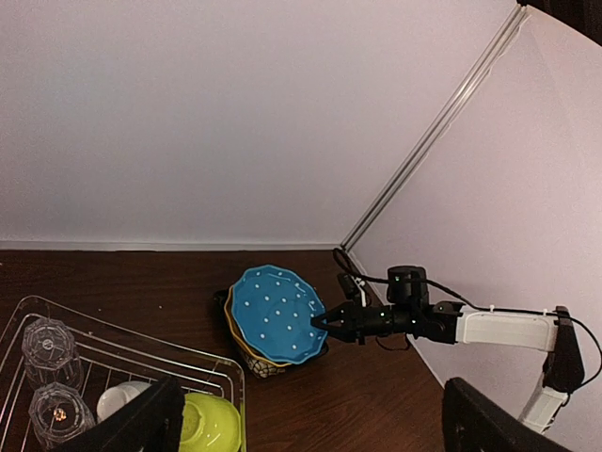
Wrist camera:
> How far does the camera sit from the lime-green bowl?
12.4 in
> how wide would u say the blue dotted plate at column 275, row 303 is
7.7 in
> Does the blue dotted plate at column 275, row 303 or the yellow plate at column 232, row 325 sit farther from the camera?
the blue dotted plate
